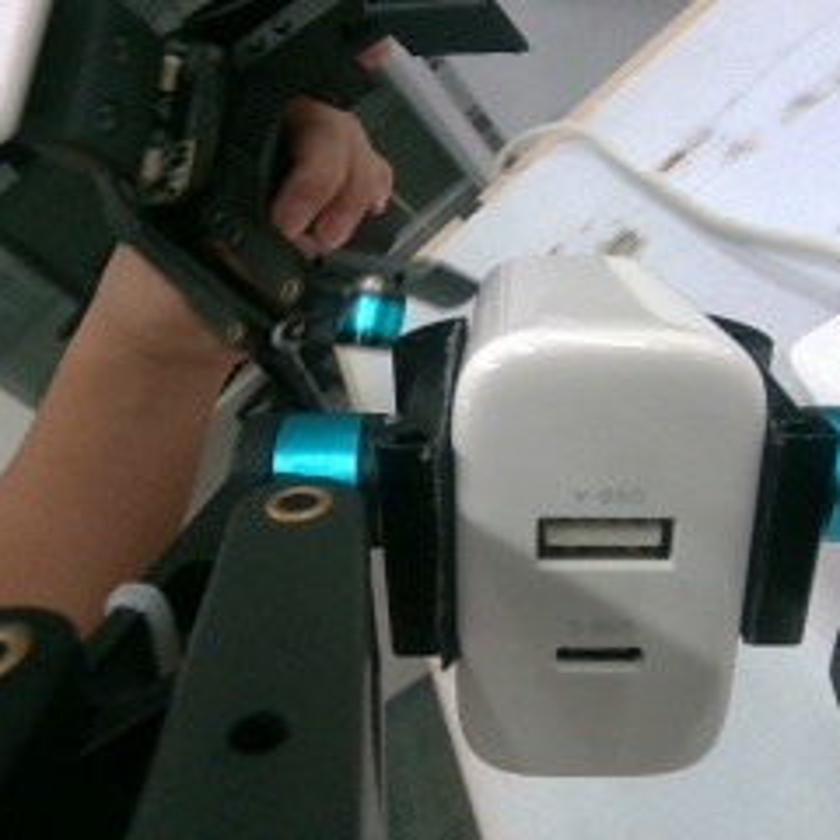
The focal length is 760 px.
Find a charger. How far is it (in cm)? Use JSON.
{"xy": [610, 397], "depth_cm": 8.1}
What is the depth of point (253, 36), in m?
0.217
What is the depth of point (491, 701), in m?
0.094
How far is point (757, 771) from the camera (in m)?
0.188
